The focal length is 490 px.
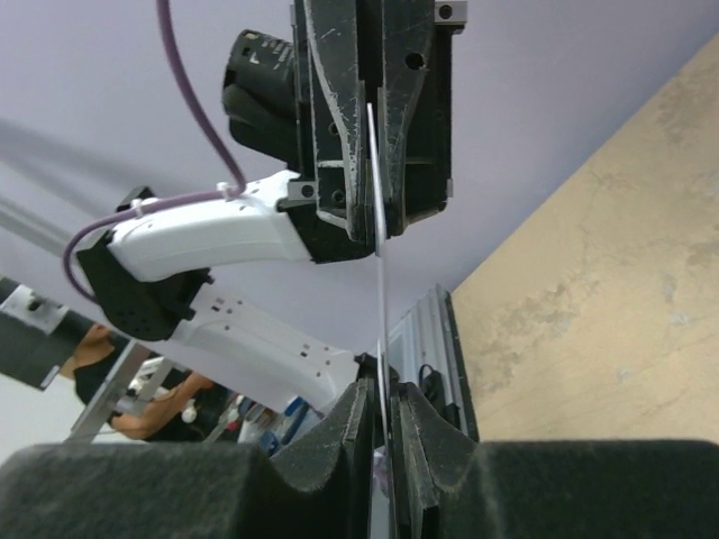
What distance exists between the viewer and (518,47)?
24.90 inches

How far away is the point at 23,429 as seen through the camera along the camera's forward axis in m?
3.080

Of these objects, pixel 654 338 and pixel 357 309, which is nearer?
pixel 654 338

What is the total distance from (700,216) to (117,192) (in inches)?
32.72

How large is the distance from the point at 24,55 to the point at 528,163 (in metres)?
0.745

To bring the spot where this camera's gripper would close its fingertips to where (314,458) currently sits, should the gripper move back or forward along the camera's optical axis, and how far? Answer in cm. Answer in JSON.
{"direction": "back", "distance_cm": 6.4}

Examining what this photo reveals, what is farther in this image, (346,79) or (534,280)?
(534,280)

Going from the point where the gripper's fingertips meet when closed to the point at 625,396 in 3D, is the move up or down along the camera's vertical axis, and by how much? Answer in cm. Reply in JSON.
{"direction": "down", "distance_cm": 7.6}

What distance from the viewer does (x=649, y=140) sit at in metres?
0.577

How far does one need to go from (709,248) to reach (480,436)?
307 millimetres

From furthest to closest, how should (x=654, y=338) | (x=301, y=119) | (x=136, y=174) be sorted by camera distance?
1. (x=136, y=174)
2. (x=654, y=338)
3. (x=301, y=119)

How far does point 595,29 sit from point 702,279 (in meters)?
0.374

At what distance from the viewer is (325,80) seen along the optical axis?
192 millimetres

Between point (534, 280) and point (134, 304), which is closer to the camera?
point (134, 304)

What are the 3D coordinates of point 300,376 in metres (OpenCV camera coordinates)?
(-0.063, 0.117, 0.533)

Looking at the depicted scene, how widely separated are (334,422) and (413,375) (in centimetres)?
65.2

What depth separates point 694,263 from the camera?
42.8 centimetres

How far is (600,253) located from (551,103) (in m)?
0.243

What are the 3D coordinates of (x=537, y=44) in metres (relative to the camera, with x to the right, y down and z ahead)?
(0.235, -0.296, 0.628)

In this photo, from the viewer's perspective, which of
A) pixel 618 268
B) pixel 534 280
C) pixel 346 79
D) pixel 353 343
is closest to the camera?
pixel 346 79

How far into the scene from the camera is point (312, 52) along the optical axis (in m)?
0.201

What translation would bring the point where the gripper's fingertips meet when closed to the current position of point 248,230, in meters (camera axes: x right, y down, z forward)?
(-0.092, -0.068, 0.239)

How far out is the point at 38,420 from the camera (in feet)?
10.325

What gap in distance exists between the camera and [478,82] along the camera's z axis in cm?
66.1

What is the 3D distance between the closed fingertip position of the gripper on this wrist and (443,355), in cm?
58.6

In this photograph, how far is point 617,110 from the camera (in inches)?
25.90

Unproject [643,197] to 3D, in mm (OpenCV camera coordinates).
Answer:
(324, -83, 535)
